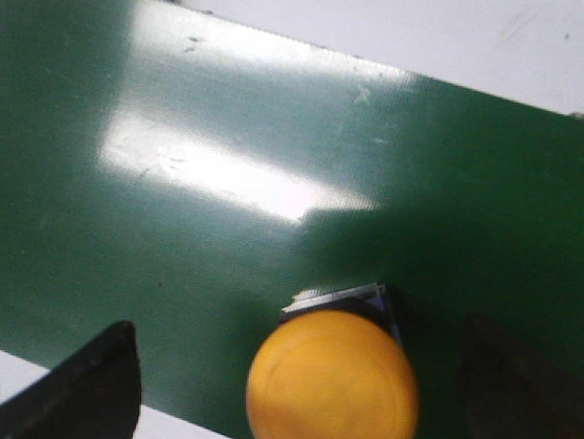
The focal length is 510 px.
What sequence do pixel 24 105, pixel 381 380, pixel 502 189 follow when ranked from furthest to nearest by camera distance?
pixel 24 105, pixel 502 189, pixel 381 380

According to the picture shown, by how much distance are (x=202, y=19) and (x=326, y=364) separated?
13.9cm

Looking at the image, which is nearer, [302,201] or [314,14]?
[302,201]

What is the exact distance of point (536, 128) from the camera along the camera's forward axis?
0.591 ft

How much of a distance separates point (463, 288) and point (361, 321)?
0.227ft

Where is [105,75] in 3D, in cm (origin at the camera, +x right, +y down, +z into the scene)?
(-7.1, -5.5, 19.8)

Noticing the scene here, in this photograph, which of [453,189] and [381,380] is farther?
[453,189]

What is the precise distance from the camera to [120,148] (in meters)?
0.196

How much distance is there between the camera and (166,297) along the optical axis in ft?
0.632

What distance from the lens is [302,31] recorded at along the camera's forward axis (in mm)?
263

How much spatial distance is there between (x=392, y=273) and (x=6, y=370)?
0.217 metres

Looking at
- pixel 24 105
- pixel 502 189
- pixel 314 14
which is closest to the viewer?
pixel 502 189

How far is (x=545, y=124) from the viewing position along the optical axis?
180 millimetres

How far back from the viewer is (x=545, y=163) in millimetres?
179

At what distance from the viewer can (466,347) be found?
11.2cm

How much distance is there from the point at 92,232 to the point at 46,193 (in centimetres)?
2.4

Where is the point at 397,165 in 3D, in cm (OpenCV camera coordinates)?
(3.8, -2.0, 18.5)

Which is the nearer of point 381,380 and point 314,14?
point 381,380

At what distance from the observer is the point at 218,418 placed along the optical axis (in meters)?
0.189

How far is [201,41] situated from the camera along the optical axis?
0.194 metres

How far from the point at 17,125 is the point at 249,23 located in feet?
0.407

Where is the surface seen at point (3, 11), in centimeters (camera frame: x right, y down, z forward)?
(-11.3, -8.1, 20.4)
